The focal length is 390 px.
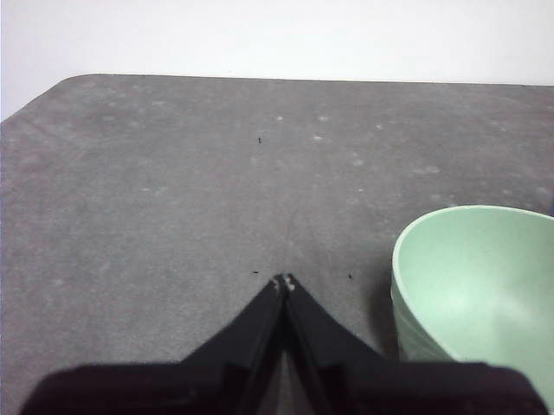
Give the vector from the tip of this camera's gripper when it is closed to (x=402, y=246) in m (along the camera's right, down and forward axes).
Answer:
(0.067, -0.007, 0.103)

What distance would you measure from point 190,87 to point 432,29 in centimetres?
45.0

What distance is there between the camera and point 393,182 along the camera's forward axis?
437mm

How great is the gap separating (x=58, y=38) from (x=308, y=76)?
0.45 meters

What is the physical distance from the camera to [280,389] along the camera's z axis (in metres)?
0.23

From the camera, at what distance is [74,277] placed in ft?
0.98

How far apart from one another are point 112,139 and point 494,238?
0.44 metres

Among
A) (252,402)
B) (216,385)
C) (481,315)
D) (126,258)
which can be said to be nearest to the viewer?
(216,385)

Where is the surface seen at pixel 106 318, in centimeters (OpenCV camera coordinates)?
(-12.0, 7.5, 26.7)

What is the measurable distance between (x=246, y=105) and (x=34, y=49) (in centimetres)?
41.0

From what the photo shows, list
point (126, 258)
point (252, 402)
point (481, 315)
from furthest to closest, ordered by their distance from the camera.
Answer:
point (126, 258), point (481, 315), point (252, 402)

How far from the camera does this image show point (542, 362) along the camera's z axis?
0.781ft

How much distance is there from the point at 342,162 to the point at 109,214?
0.26 meters

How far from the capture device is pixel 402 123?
23.14 inches

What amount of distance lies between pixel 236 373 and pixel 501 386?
0.128 feet

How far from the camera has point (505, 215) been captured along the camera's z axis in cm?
25.9

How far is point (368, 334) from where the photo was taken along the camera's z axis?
0.867ft

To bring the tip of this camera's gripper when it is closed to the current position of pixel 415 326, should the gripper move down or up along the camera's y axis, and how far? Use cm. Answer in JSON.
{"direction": "down", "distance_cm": 2.5}

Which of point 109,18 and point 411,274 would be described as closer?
point 411,274

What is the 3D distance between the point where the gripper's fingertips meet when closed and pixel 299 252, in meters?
0.21

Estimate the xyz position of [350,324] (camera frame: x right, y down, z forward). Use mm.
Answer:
(46, 80, 271)

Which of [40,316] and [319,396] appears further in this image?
[40,316]

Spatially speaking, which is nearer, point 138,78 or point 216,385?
point 216,385

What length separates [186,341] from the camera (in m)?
0.25

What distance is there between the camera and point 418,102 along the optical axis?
26.32 inches

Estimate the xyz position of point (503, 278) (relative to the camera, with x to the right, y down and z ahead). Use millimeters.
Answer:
(149, 48, 269)

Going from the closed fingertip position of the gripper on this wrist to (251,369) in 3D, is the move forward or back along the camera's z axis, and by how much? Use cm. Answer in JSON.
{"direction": "back", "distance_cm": 4.6}
